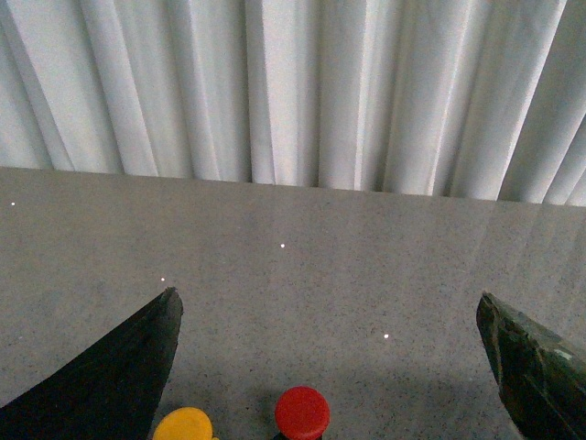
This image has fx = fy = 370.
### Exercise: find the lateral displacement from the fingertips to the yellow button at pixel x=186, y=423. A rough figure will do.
left by 0.08 meters

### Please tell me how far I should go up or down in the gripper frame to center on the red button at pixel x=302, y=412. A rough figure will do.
down by 0.16 meters

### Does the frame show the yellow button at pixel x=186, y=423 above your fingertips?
no

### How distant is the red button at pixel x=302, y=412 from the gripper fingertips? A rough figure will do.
0.18 meters

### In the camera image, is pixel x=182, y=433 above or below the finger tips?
below

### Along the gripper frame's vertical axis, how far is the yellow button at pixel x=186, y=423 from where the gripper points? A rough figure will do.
down by 0.16 meters

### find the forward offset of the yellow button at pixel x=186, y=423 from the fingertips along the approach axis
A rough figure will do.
0.06 meters

